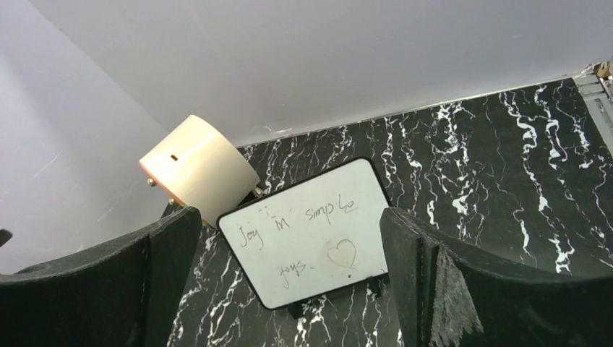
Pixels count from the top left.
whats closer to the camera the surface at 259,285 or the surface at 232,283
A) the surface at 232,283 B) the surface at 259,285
B
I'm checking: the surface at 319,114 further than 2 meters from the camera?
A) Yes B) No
B
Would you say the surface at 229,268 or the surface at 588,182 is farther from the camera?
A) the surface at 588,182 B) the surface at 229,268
B
